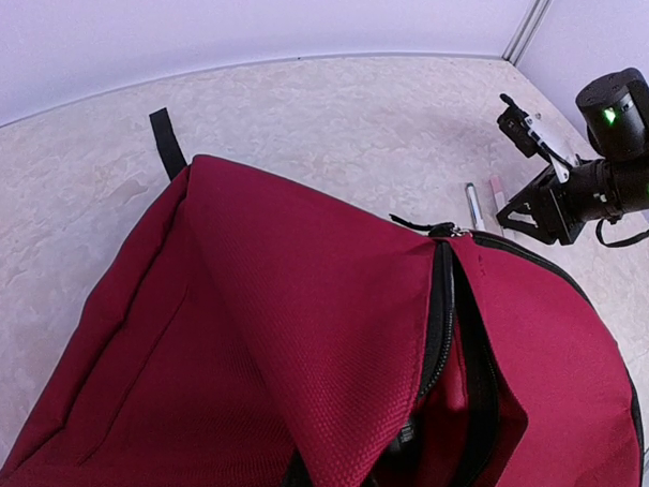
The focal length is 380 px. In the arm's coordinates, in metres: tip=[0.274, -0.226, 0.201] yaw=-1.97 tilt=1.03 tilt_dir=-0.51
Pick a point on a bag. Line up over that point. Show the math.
Bag: pixel (280, 351)
Going straight down, the gripper lands at: (278, 460)
Offset right in the picture ≈ -0.013 m
Offset up in the picture ≈ 0.025 m
Picture right, in the arm's axes = (cos(yaw), sin(yaw)) = (cos(-1.97), sin(-1.97)) = (-0.389, -0.921)
Picture up, in the arm's axes = (-sin(yaw), cos(yaw)) = (0.921, -0.389)
Move = offset right * picture right + offset up * picture up = -0.013 * (-0.389, -0.921) + 0.025 * (0.921, -0.389) = (0.028, 0.002) m
Goal = tip + move = (0.274, -0.226) + (0.028, 0.002) = (0.302, -0.224) m
Distance to move = sqrt(0.028^2 + 0.002^2) = 0.028 m
Lined up before moving (within 0.02 m)? 0.028 >= 0.02, so no
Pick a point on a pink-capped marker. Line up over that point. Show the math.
Pink-capped marker: pixel (498, 192)
Going straight down, the gripper lands at: (278, 460)
Offset right in the picture ≈ 0.270 m
Offset up in the picture ≈ 0.299 m
Picture right, in the arm's axes = (cos(yaw), sin(yaw)) = (cos(-1.97), sin(-1.97)) = (-0.389, -0.921)
Picture up, in the arm's axes = (-sin(yaw), cos(yaw)) = (0.921, -0.389)
Move = offset right * picture right + offset up * picture up = 0.270 * (-0.389, -0.921) + 0.299 * (0.921, -0.389) = (0.170, -0.365) m
Goal = tip + move = (0.274, -0.226) + (0.170, -0.365) = (0.444, -0.591) m
Distance to move = sqrt(0.170^2 + (-0.365)^2) = 0.403 m
Lined up before moving (within 0.02 m)? 0.403 >= 0.02, so no
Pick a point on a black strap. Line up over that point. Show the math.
Black strap: pixel (167, 146)
Going straight down, the gripper lands at: (278, 460)
Offset right in the picture ≈ -0.141 m
Offset up in the picture ≈ 0.312 m
Picture right, in the arm's axes = (cos(yaw), sin(yaw)) = (cos(-1.97), sin(-1.97)) = (-0.389, -0.921)
Picture up, in the arm's axes = (-sin(yaw), cos(yaw)) = (0.921, -0.389)
Move = offset right * picture right + offset up * picture up = -0.141 * (-0.389, -0.921) + 0.312 * (0.921, -0.389) = (0.342, 0.008) m
Goal = tip + move = (0.274, -0.226) + (0.342, 0.008) = (0.616, -0.218) m
Distance to move = sqrt(0.342^2 + 0.008^2) = 0.342 m
Lined up before moving (within 0.02 m)? 0.342 >= 0.02, so no
